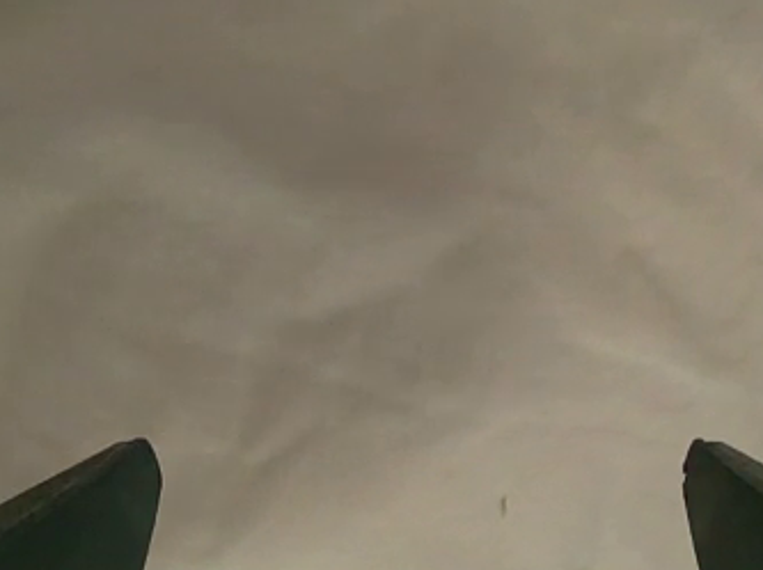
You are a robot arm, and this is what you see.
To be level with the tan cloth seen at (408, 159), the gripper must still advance 0.094 m.
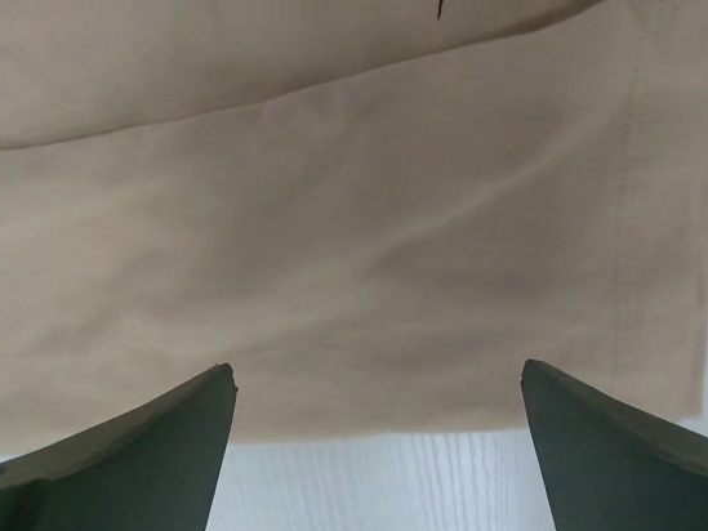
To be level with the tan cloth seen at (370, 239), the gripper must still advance 0.045 m.
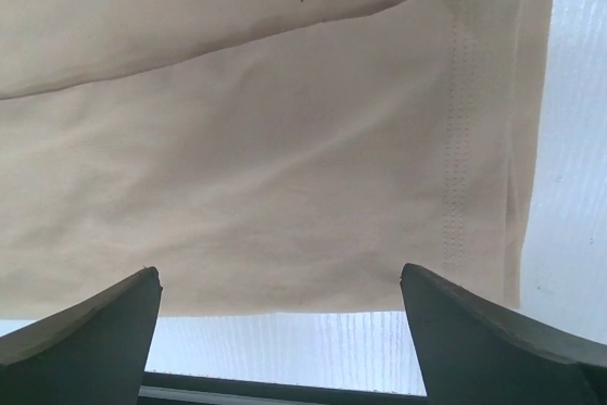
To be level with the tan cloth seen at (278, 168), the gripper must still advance 0.058 m.
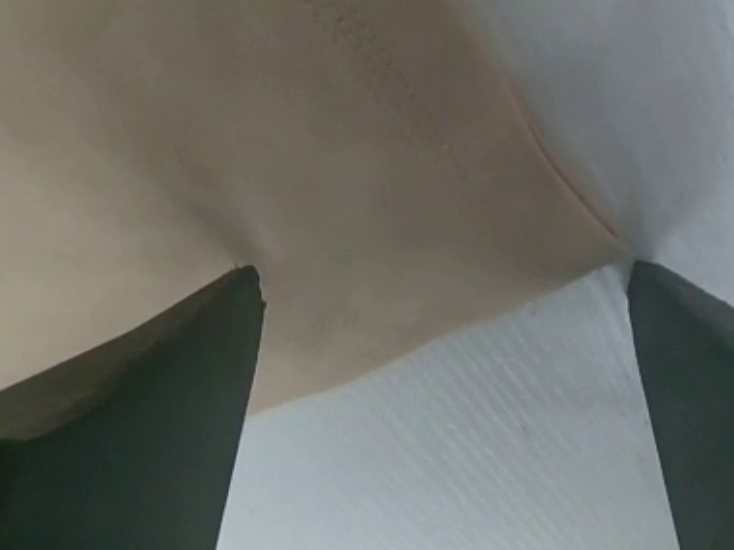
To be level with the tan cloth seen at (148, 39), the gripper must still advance 0.023 m.
